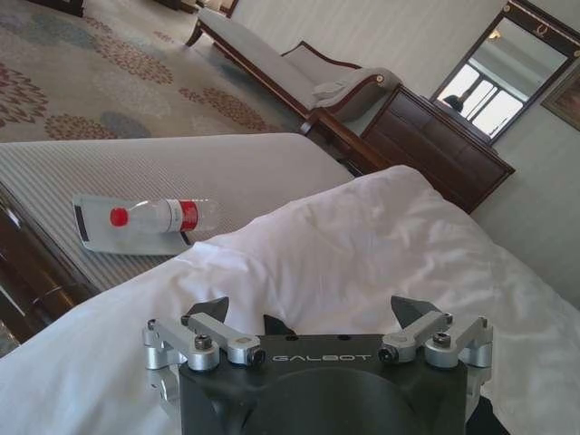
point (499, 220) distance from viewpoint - 3.28 meters
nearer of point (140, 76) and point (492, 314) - point (492, 314)
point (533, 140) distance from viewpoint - 3.03 meters
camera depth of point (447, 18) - 3.10 meters
